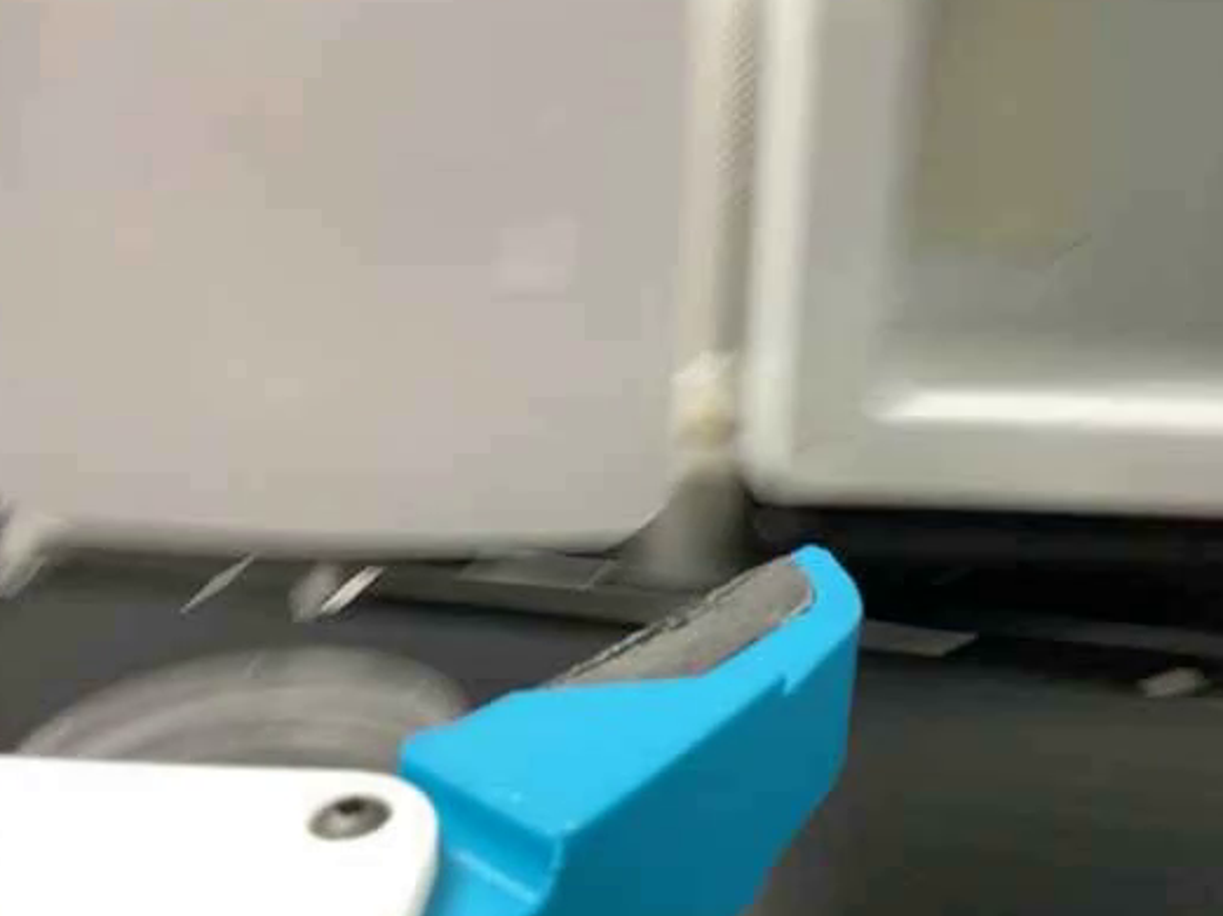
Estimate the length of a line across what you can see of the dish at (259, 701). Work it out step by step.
Actual size: about 12.1 cm
Edges: (80, 700), (462, 711)
Apparent size = sqrt((462 - 80)^2 + (711 - 700)^2) = 382 px
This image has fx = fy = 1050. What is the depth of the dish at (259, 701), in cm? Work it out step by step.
Distance from the camera = focal length * actual size / apparent size = 1050 * 12.1 / 382 = 33.3 cm
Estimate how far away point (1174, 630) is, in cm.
35.3
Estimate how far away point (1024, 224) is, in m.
0.60
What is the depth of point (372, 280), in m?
0.37
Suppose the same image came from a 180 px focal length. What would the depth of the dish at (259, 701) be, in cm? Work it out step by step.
Distance from the camera = focal length * actual size / apparent size = 180 * 12.1 / 382 = 5.7 cm
